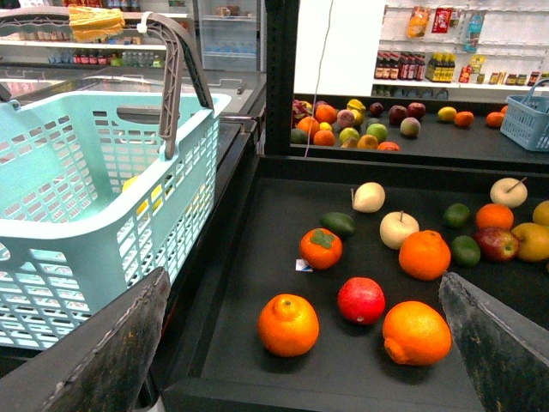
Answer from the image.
For the blue basket located at x=525, y=126 to get to the teal basket located at x=81, y=239, it must be dragged across the image to the left.
The photo shows the blue basket located at x=525, y=126, relative to the red apple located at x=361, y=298, on the right.
Moving the teal basket located at x=81, y=239 over to the lemon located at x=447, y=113 requires a horizontal shift in the frame to the right.
Sliding the red apple over to the lemon would move it in the image in this vertical direction: up.
